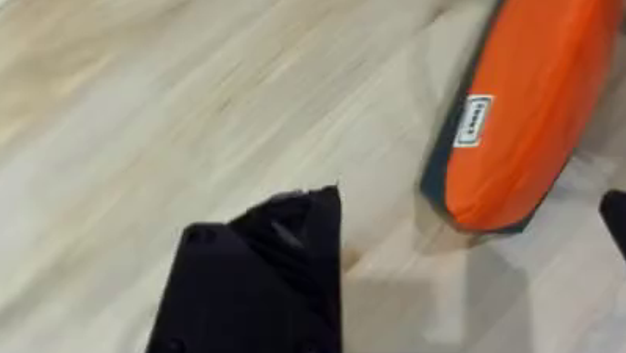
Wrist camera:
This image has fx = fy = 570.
Length of the straight line joining the surface at (74, 143) and the surface at (162, 138), in centimeters? Leave out the unit.
Answer:
5.9
Length of the straight line joining the surface at (593, 85) and the bag at pixel (534, 76), in centimeters? Leave out the unit.
Answer:
4.3
Length of the straight line joining the surface at (612, 11) and the surface at (366, 134), in centimeters? Leave out the unit.
Answer:
17.6
Length of the straight line joining the surface at (441, 74) and the surface at (2, 151), in centimeters? Leave out the unit.
Answer:
31.3
Estimate the distance from the camera to the bag at pixel (534, 76). Report lengths in centimeters. Leave out the unit.
Answer:
32.5
